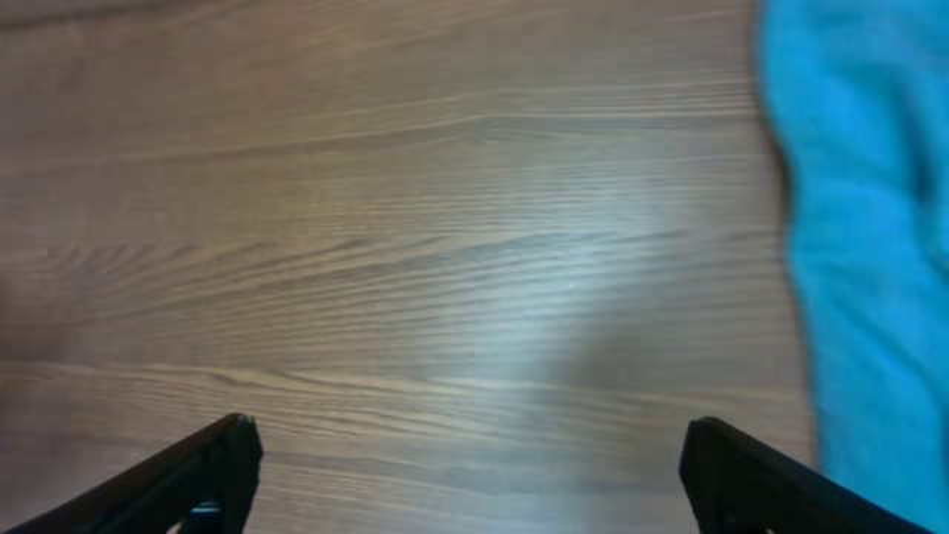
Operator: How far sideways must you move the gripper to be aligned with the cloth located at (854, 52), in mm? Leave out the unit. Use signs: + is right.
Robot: 255
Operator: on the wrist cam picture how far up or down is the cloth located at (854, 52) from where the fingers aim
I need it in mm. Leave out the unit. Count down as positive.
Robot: -68
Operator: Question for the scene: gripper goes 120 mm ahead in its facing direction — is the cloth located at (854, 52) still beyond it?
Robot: Yes.
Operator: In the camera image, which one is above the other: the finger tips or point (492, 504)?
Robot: The finger tips.
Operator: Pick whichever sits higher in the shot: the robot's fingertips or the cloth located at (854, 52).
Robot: The cloth located at (854, 52).
